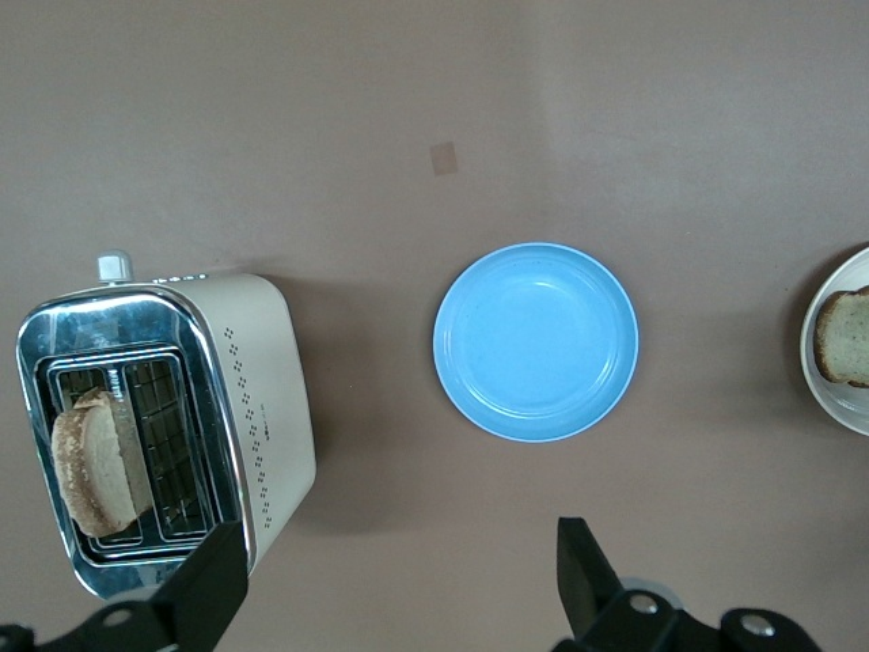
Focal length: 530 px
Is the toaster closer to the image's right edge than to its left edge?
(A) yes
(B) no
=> (B)
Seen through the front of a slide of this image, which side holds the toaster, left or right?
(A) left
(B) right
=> (A)
